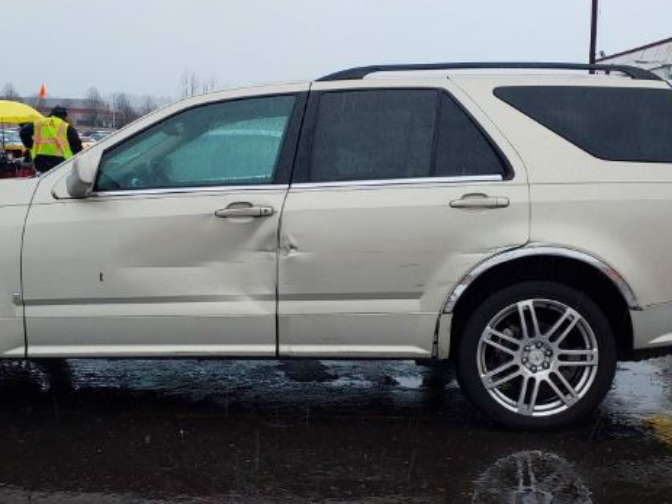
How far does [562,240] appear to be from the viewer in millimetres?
5099

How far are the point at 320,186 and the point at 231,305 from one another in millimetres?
768

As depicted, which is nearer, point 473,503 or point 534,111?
point 473,503

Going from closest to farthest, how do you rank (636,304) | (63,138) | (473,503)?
(473,503)
(636,304)
(63,138)

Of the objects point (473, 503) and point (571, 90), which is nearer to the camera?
point (473, 503)

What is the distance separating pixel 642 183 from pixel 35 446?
336cm

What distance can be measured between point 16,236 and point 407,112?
2.15 metres

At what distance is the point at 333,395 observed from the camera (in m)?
5.97

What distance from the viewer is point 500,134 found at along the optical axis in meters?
5.28

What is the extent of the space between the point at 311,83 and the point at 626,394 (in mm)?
2701

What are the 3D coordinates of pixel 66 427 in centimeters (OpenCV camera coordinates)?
(-145, 94, 526)

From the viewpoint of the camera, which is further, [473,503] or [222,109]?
[222,109]

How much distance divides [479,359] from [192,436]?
5.06ft

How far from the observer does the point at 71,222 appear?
5146mm

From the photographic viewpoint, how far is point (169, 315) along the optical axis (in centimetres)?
512

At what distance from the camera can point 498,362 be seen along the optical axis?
17.4 ft

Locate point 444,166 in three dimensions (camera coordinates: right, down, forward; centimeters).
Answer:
(57, -45, 524)

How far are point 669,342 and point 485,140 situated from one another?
1409 millimetres

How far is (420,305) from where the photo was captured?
16.8ft

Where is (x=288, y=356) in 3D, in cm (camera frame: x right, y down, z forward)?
(-25, 54, 517)

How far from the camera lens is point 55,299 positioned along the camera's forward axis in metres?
5.13

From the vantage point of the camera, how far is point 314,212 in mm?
5102

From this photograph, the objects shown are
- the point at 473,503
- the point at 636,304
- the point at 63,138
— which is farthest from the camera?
the point at 63,138
